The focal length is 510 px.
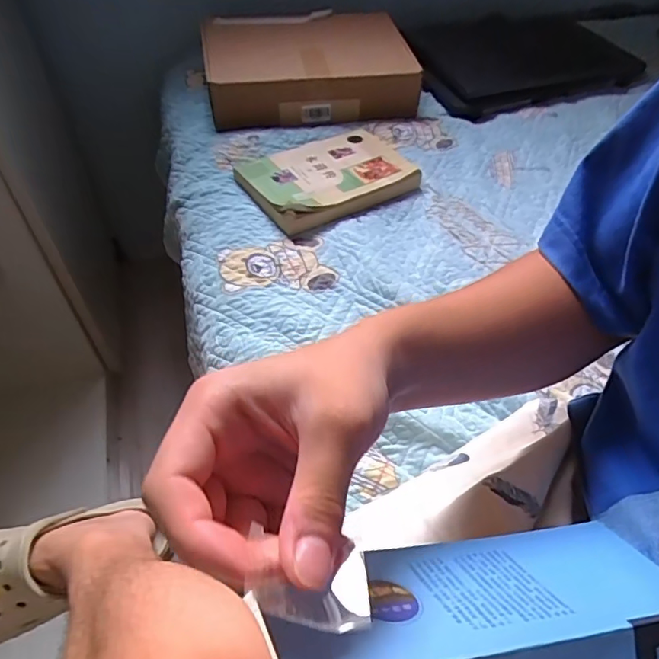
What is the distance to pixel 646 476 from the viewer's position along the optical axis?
1.016ft

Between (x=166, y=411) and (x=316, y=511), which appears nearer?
(x=316, y=511)

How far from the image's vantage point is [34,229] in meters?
0.84

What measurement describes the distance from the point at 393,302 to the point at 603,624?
447 mm

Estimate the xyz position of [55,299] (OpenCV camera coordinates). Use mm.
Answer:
(-480, -52, 935)

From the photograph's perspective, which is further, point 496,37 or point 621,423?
point 496,37

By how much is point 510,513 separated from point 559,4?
4.303 ft

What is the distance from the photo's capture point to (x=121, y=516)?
601 millimetres

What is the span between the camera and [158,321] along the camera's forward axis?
1.11 meters

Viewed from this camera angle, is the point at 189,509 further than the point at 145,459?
No

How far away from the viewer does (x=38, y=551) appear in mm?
535

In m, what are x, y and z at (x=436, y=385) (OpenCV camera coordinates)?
(0.058, 0.030, 0.273)

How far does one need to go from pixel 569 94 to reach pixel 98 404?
1.12 metres

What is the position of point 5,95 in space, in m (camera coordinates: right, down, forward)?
(-0.694, -0.501, 1.167)

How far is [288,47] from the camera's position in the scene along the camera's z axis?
0.98 meters

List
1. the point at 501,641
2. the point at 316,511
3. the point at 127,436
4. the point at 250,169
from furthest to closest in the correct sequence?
the point at 127,436, the point at 250,169, the point at 501,641, the point at 316,511

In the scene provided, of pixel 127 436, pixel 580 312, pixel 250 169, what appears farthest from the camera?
pixel 127 436

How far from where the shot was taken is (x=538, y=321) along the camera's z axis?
1.020 ft

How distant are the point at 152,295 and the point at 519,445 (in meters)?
0.92

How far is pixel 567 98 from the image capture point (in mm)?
1001

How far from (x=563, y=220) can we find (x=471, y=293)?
0.09 metres

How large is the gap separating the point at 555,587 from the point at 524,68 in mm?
1217

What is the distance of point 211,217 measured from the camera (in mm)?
741
